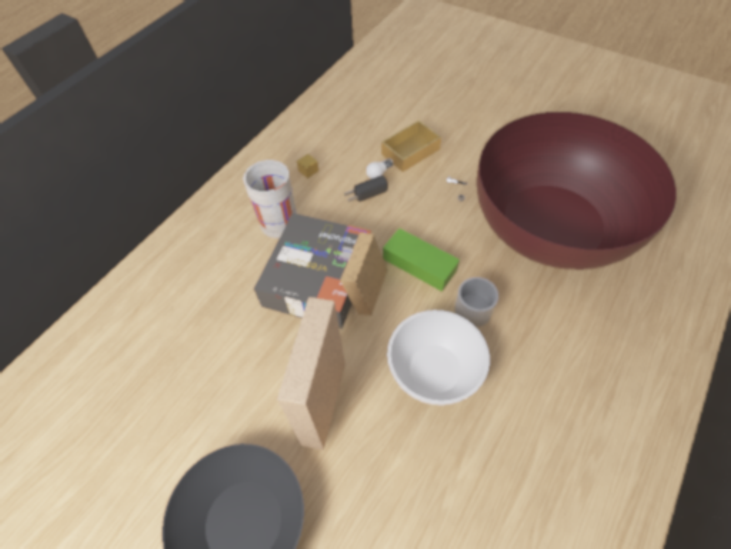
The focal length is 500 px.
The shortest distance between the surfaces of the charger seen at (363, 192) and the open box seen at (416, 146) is 4.0 cm.
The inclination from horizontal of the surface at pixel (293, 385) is 0 degrees.
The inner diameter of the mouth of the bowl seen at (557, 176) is 23.0 cm.
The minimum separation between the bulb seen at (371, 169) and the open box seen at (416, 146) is 0.8 cm.
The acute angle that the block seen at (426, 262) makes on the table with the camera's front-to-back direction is 52 degrees.
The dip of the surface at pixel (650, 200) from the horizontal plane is 69 degrees.
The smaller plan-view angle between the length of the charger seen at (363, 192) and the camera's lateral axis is 26 degrees.
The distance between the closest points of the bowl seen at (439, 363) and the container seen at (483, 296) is 1.6 cm.
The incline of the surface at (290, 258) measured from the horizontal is 0 degrees.
